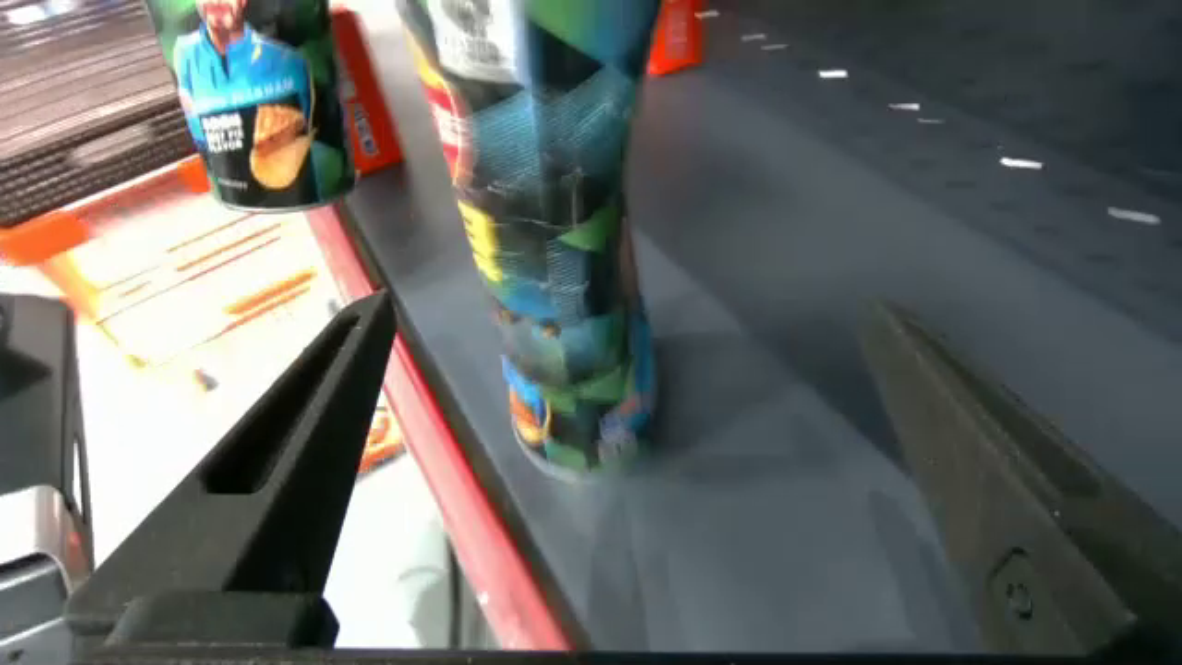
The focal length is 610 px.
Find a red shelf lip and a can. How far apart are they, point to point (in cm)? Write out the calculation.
Red shelf lip: at (523, 621), depth ≈ 21.9 cm
Can: at (248, 48), depth ≈ 24.0 cm
Difference across the image ≈ 24.5 cm
Depth difference = 24.0 − 21.9 = 2.1 cm
Total distance = √(difference across the image² + depth difference²) = √(24.5² + 2.1²) = 24.6 cm
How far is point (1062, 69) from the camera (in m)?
0.263
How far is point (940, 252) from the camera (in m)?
0.332
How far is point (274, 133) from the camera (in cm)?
26.0
